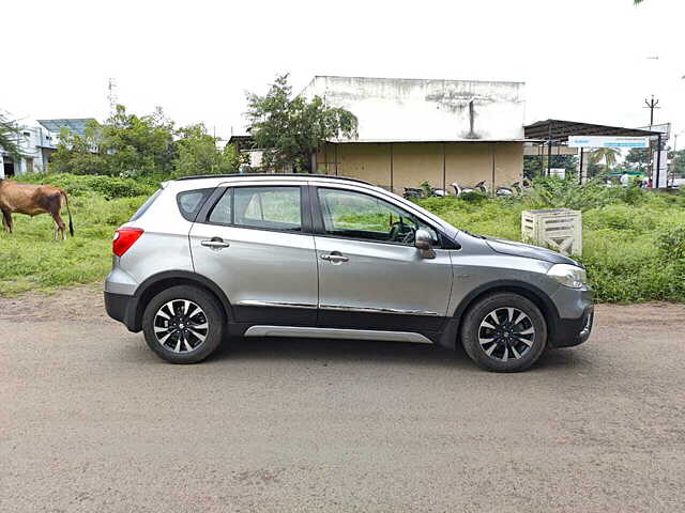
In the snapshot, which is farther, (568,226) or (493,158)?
(493,158)

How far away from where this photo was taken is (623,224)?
47.1 ft

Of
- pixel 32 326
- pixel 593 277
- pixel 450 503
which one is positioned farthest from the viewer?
pixel 593 277

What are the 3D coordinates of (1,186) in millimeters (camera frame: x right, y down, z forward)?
(-7980, -1641, 13359)

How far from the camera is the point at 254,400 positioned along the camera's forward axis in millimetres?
4449

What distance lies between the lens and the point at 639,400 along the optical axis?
4512 mm

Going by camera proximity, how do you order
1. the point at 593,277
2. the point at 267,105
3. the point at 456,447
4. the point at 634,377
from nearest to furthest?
the point at 456,447 → the point at 634,377 → the point at 593,277 → the point at 267,105

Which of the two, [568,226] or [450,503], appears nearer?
[450,503]

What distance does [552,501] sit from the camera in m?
3.06

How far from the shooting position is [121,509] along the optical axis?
2.97 meters

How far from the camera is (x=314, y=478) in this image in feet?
10.8

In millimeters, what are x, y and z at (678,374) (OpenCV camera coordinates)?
(3004, 1059, 5109)

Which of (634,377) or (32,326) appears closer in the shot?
(634,377)

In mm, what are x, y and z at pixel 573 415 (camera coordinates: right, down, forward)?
(1699, 1171, 4203)

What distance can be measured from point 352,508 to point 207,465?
3.18 ft

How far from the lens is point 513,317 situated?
16.7 feet

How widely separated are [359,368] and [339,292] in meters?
0.72

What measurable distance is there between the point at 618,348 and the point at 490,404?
7.47ft

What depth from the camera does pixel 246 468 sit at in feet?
11.1

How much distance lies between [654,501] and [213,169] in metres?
25.7

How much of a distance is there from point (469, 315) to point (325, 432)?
1872 mm

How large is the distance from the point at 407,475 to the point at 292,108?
25189mm

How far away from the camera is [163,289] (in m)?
5.32
